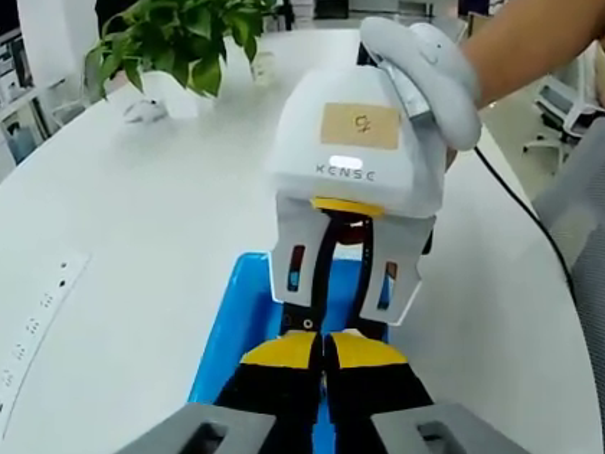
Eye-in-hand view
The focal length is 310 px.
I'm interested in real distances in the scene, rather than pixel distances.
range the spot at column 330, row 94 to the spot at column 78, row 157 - 69.5 cm.
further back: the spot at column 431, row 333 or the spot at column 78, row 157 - The spot at column 78, row 157.
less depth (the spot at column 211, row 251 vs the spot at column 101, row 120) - The spot at column 211, row 251.
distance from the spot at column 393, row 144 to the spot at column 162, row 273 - 29.3 cm.
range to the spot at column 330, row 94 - 9.5 cm.
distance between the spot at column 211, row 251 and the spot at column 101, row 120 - 69.9 cm.
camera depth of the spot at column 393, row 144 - 9.0 cm.
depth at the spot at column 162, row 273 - 30.6 cm.
